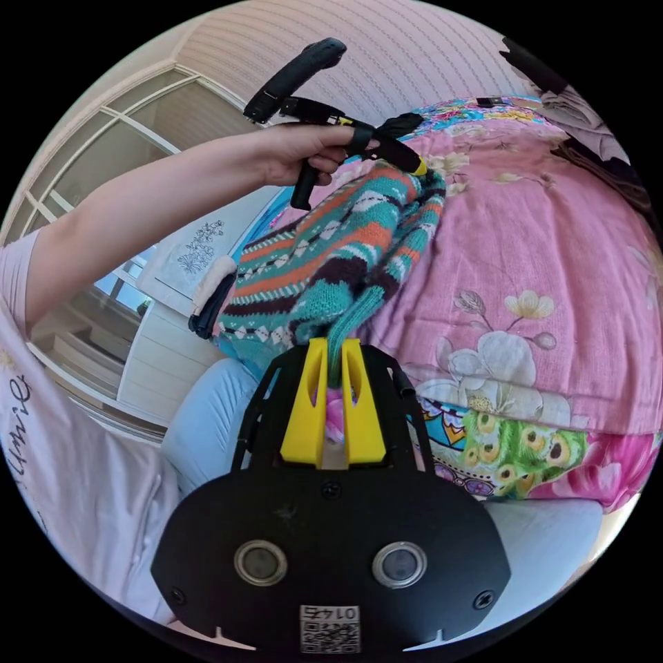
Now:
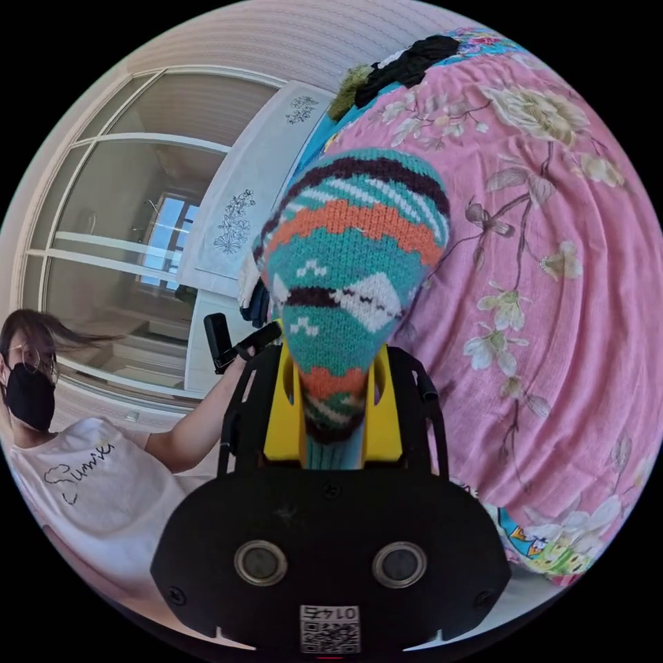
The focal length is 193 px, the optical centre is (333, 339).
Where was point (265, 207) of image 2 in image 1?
[230, 241]
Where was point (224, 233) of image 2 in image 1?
[189, 253]
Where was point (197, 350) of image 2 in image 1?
[136, 361]
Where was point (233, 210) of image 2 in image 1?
[202, 235]
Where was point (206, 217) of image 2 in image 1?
[178, 234]
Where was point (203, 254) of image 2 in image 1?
[166, 267]
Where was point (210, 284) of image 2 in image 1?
[165, 296]
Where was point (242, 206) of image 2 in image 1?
[211, 234]
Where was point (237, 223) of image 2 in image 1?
[203, 247]
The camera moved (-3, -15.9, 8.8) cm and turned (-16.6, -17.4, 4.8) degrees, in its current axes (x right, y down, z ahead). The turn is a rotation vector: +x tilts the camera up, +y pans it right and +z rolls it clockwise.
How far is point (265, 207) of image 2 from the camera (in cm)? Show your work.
Same point in image 1: (230, 241)
Lens distortion: too large to triangulate
Depth by eye ≈ 103.4 cm
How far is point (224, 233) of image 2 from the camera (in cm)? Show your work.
Same point in image 1: (189, 253)
Lens distortion: too large to triangulate
Depth by eye ≈ 99.4 cm
